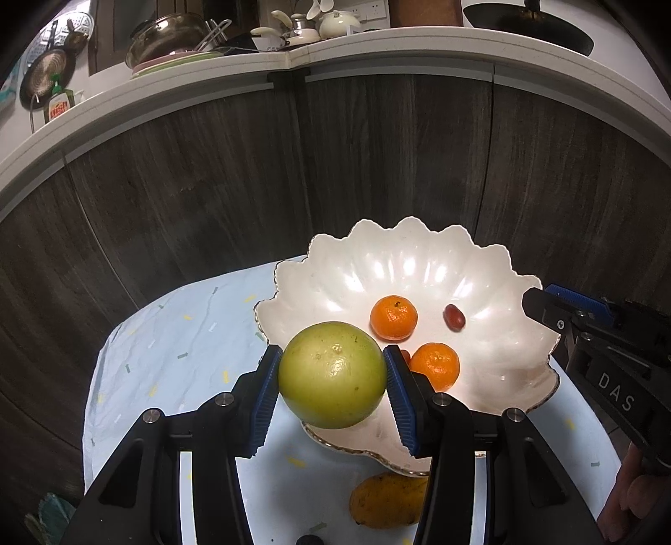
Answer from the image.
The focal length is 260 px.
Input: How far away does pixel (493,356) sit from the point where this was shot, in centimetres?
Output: 21.8 centimetres.
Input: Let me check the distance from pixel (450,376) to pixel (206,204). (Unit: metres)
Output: 0.447 metres.
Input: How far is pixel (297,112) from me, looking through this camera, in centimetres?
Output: 45.2 centimetres.
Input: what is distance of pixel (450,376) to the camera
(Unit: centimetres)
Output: 19.1 centimetres.
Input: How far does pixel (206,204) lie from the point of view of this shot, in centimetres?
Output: 40.6 centimetres.
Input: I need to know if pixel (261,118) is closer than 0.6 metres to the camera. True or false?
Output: True.
